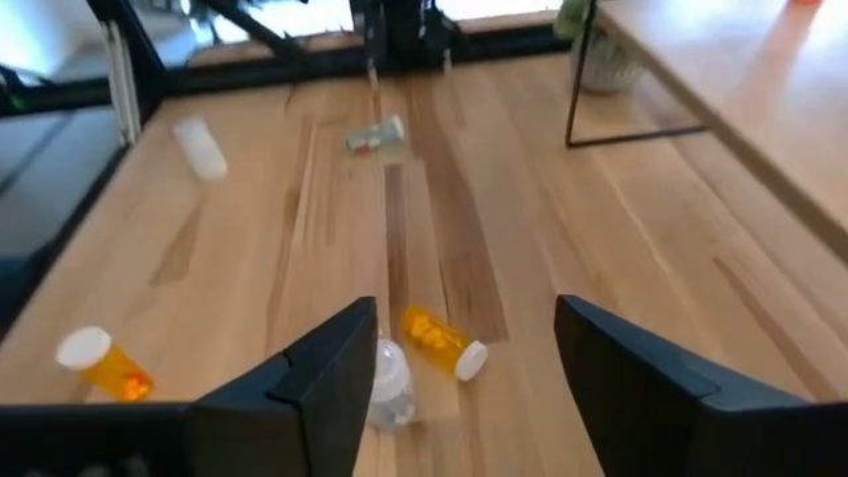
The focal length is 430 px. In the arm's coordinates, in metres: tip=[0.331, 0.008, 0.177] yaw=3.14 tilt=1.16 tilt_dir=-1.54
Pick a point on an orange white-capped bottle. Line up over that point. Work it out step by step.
Orange white-capped bottle: pixel (457, 353)
Where the gripper would land: below the picture
Offset right in the picture: about -0.006 m
Offset up in the picture: about 0.093 m
Picture right, in the arm's axes = (cos(yaw), sin(yaw)) = (cos(3.14), sin(3.14)) = (-1.000, 0.002)
Picture up, in the arm's axes = (-sin(yaw), cos(yaw)) = (-0.002, -1.000)
Move = offset right * picture right + offset up * picture up = -0.006 * (-1.000, 0.002) + 0.093 * (-0.002, -1.000) = (0.006, -0.093) m
Target = tip + move = (0.331, 0.008) + (0.006, -0.093) = (0.337, -0.085) m
Distance to move = sqrt(0.006^2 + (-0.093)^2) = 0.093 m
Lined up to begin with (within 0.02 m)? 0.093 >= 0.02, so no
